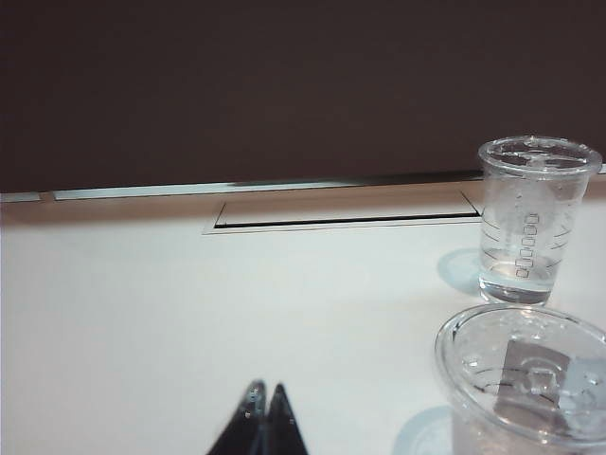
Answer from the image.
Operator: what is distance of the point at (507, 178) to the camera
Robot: The point at (507, 178) sits about 354mm away.
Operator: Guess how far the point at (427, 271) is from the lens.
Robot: Depth: 485mm.
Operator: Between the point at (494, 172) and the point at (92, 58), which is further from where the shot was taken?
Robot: The point at (92, 58) is farther.
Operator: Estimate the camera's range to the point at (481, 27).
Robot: Estimated at 584mm.
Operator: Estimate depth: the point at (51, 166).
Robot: Roughly 706mm from the viewpoint.
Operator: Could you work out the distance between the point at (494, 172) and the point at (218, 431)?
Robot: My estimate is 299mm.
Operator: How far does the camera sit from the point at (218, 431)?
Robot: Roughly 314mm.
